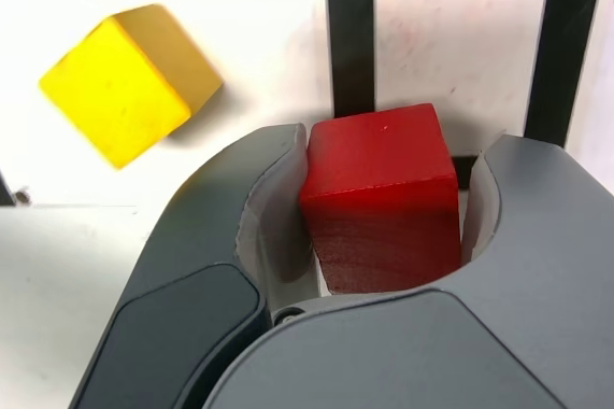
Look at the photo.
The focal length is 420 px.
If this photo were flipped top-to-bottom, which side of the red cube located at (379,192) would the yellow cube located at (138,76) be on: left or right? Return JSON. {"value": "left"}
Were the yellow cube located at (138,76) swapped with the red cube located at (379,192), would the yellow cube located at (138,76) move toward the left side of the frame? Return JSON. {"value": "no"}
